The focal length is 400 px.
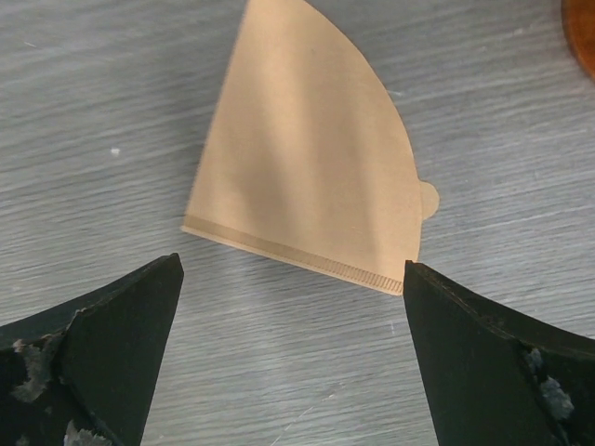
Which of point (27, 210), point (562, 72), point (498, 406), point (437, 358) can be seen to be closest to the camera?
point (498, 406)

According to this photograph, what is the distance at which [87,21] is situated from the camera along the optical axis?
17.9 cm

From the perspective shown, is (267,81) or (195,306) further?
(195,306)

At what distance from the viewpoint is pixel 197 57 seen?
18.0 cm

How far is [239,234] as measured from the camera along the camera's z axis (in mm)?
197

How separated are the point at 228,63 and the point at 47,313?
0.430 ft

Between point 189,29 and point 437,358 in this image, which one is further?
point 189,29

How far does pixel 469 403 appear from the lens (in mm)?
94

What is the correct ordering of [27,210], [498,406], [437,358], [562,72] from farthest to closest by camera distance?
[27,210] > [562,72] > [437,358] > [498,406]

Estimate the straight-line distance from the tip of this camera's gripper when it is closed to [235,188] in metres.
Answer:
0.060

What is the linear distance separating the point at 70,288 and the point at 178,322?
0.193 feet

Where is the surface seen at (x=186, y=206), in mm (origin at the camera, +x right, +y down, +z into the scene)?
(-54, -8, 195)

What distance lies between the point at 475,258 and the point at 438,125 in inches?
2.65

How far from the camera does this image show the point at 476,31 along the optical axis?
0.174 meters

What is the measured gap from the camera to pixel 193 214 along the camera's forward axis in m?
0.195

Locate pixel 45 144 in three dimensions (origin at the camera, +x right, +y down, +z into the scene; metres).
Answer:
(-0.121, -0.038, 0.191)

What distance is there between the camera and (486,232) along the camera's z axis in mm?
193

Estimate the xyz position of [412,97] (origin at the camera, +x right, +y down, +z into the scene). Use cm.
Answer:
(5.2, -5.7, 18.1)

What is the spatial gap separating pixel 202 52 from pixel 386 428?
0.213m

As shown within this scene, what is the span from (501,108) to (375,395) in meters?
0.156

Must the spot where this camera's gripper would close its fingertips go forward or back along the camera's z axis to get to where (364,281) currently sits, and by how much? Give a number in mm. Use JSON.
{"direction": "forward", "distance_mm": 50}

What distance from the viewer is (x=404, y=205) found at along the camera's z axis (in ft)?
0.625

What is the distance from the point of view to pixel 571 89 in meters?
0.178

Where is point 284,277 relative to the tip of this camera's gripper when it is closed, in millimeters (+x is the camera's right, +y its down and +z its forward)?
(-3, 10, 52)

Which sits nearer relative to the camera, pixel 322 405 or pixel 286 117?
pixel 286 117

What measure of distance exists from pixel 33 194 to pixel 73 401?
0.151m

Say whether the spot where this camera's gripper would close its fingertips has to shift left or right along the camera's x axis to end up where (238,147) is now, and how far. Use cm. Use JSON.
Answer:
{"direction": "left", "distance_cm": 2.5}
